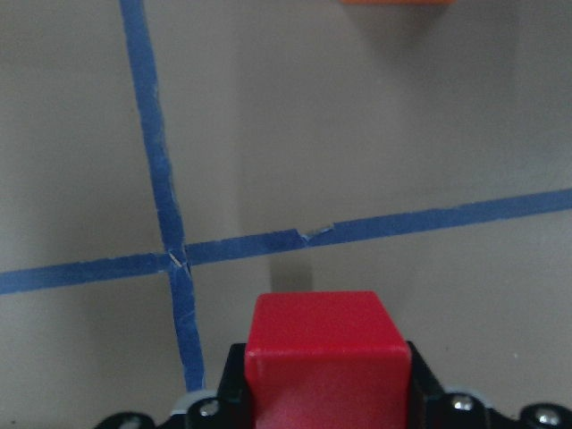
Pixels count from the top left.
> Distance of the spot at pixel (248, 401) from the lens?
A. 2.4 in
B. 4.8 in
B. 4.8 in
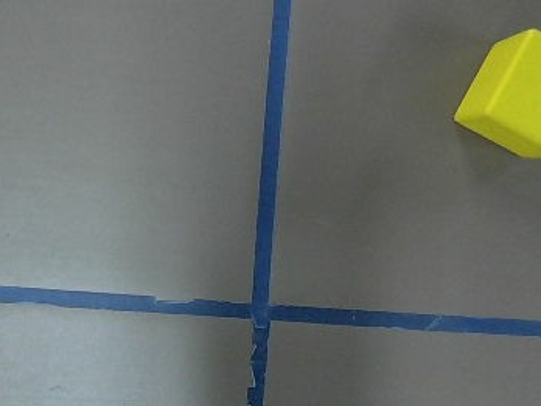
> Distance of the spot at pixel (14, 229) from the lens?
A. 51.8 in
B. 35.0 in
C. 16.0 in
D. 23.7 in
C. 16.0 in
